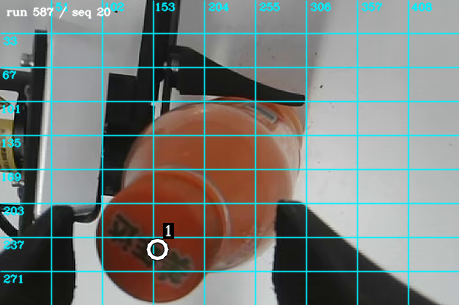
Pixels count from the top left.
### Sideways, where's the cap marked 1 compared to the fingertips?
4 mm left

